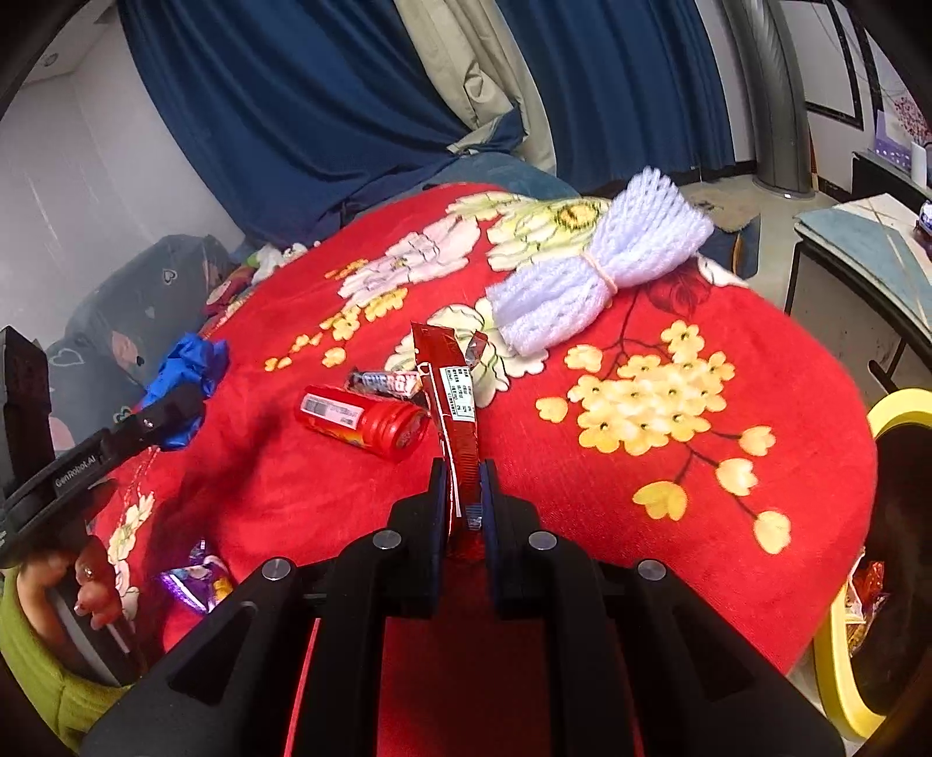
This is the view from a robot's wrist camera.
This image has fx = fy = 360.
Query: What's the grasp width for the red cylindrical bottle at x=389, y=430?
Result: Around 2.8 centimetres, I'd say.
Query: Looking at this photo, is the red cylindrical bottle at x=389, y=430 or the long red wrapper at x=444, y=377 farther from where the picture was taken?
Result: The red cylindrical bottle is more distant.
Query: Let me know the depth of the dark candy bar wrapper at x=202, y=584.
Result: 14.0 centimetres from the camera.
